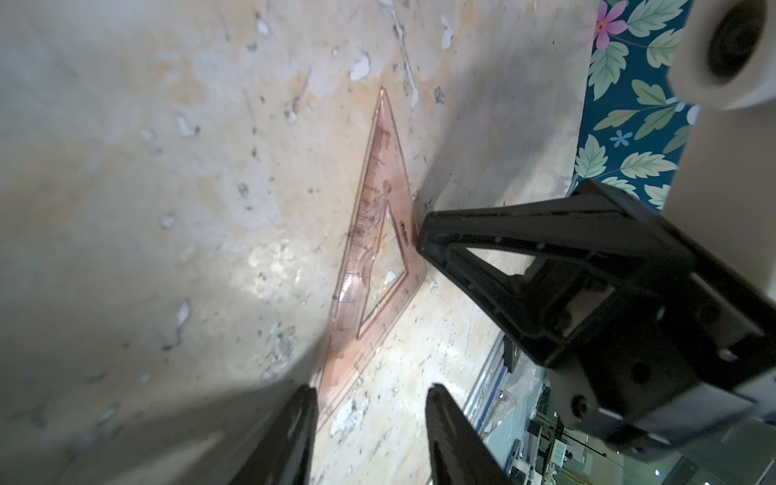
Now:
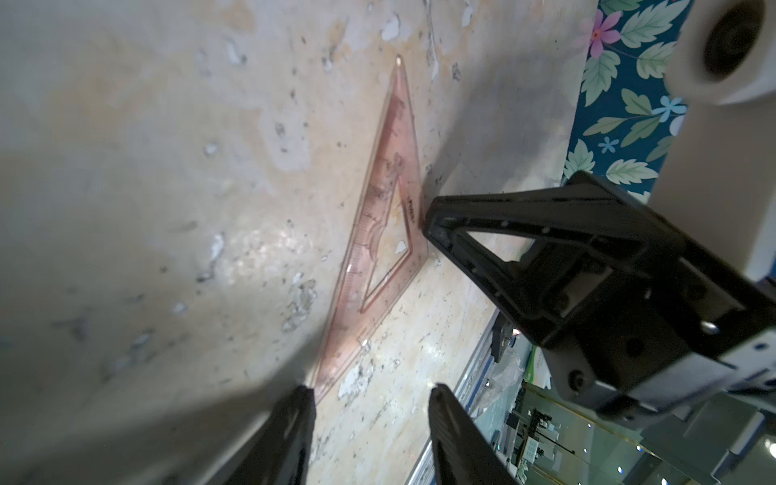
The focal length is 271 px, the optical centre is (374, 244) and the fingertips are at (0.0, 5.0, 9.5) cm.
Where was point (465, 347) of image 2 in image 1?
[473, 362]
